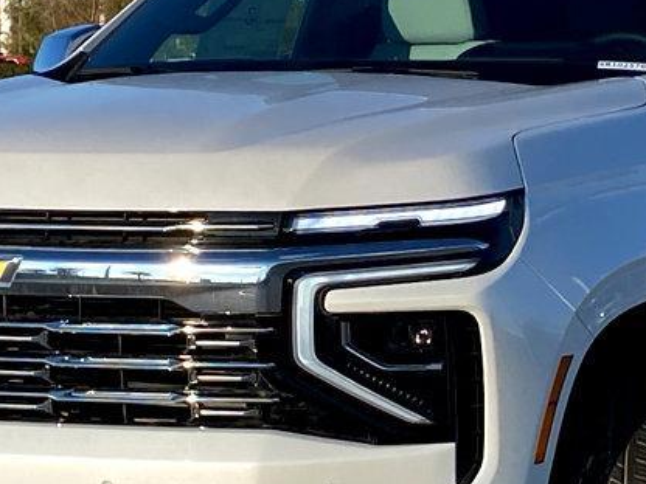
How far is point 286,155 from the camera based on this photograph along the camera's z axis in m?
4.11

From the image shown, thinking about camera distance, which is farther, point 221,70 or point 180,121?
point 221,70

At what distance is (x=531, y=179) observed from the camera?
13.9 ft

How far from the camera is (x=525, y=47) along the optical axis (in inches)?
209

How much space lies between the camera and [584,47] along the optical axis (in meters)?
5.25

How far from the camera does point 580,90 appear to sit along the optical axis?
474 centimetres

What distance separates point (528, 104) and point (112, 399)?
1.12m

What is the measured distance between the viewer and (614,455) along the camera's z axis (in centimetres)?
438

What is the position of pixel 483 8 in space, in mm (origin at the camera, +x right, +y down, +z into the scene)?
(411, -598, 5509)

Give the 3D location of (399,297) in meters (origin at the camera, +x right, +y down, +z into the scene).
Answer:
(0.14, 0.10, 4.00)

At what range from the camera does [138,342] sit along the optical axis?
4.08 m

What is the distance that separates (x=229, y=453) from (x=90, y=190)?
22.4 inches

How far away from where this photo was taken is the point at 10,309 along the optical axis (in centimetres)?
418

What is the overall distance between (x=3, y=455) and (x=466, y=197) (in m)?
1.00

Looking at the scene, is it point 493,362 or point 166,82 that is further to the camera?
point 166,82

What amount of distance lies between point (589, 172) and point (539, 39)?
1.01 m

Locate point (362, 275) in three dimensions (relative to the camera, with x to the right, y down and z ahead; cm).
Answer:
(7, 6, 400)

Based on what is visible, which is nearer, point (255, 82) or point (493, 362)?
point (493, 362)

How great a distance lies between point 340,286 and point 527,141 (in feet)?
1.83

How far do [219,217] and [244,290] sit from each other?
15cm

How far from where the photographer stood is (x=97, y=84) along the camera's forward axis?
5.19 meters
